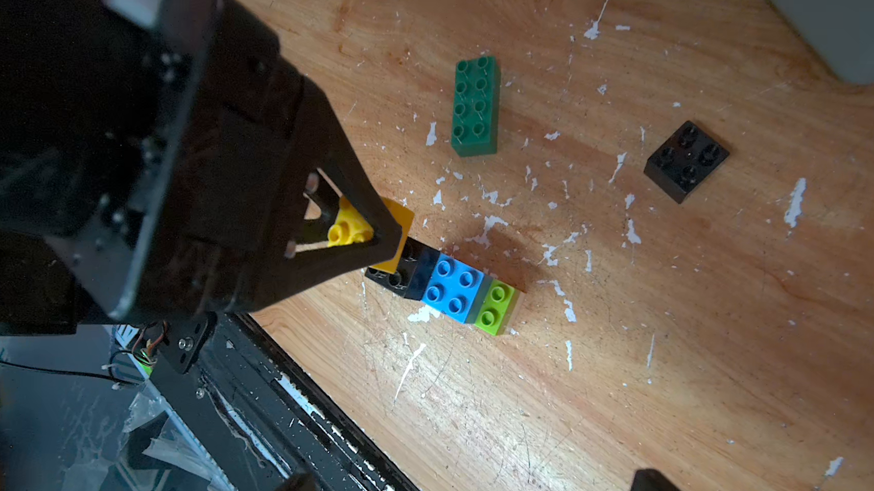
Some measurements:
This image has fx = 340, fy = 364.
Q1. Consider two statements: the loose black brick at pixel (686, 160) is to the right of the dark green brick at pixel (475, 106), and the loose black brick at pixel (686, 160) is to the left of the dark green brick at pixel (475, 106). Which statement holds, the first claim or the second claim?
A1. the first claim

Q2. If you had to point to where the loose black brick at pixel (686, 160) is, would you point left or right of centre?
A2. right

